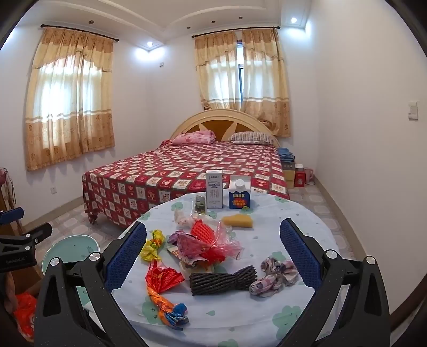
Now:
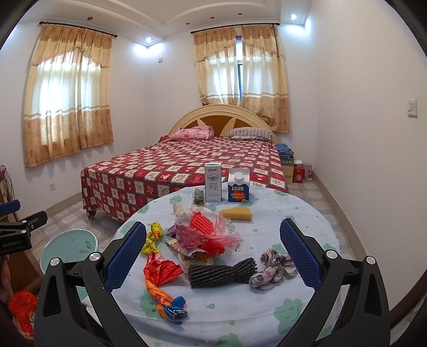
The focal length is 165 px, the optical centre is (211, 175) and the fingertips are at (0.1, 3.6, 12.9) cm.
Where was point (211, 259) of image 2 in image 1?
[211, 266]
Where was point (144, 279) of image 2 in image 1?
[146, 286]
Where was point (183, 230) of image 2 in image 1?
[184, 239]
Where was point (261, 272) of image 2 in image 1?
[261, 280]
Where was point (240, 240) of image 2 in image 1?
[240, 248]
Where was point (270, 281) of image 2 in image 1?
[270, 288]
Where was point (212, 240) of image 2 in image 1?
[213, 249]
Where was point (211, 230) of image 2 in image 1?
[212, 238]
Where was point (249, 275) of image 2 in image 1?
[249, 283]
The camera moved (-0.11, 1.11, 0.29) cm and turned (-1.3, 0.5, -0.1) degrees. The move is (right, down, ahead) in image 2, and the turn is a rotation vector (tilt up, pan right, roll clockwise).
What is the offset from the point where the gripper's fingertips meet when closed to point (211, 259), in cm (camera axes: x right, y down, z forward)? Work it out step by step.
Match in image 1: (211, 266)
Lens distortion: too large to triangulate
Depth ≈ 29.1 cm
Right of the camera ≈ 0.0 cm
Down from the camera ≈ 16.2 cm
From the fingertips = (right, down, depth) − fingertips = (0.0, 16.2, 29.1) − (0.1, 3.6, 12.9) = (-0.1, 12.6, 16.2) cm
Would the fingertips close on that exact spot? no
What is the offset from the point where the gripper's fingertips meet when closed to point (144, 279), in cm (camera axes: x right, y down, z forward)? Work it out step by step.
Match in image 1: (146, 286)
Lens distortion: too large to triangulate
Depth ≈ 23.6 cm
Right of the camera ≈ -12.0 cm
Down from the camera ≈ 18.8 cm
From the fingertips = (right, down, depth) − fingertips = (-12.0, 18.8, 23.6) − (0.1, 3.6, 12.9) = (-12.1, 15.2, 10.7) cm
Would the fingertips close on that exact spot? no
